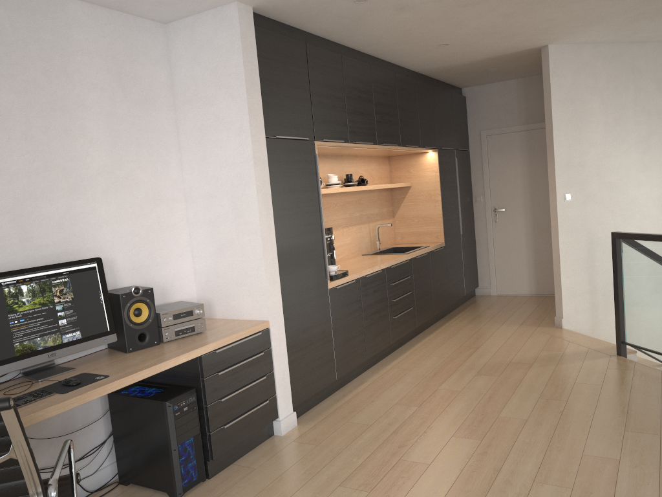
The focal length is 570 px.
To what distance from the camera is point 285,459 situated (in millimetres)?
3336

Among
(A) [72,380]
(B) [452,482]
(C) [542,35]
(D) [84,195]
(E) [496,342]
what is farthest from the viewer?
(E) [496,342]

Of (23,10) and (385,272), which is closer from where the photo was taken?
(23,10)

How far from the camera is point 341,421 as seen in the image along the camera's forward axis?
381cm

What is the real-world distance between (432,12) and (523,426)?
282 cm

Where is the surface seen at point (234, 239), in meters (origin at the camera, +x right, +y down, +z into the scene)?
(-0.61, -0.06, 3.67)

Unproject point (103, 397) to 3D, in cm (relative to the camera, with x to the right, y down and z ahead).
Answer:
(-129, 84, 324)

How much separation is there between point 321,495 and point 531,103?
5653mm

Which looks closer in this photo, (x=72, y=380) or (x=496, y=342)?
(x=72, y=380)

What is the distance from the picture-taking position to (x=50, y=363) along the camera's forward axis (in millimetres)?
2940

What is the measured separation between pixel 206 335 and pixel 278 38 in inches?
78.3

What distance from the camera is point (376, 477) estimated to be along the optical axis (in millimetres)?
3023

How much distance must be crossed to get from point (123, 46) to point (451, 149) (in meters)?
4.30

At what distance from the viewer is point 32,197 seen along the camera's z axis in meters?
2.92

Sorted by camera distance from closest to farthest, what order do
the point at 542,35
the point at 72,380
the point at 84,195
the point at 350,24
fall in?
the point at 72,380
the point at 84,195
the point at 350,24
the point at 542,35

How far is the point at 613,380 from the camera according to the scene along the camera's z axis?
13.4ft

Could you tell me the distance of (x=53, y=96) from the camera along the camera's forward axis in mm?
3035

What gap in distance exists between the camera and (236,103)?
3.53 m

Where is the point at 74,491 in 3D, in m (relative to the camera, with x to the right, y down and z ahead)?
(-0.96, 0.91, 2.15)

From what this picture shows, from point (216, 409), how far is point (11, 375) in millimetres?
1033

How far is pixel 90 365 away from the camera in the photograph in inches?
115

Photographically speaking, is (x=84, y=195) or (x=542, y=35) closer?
(x=84, y=195)

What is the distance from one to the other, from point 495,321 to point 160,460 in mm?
4079
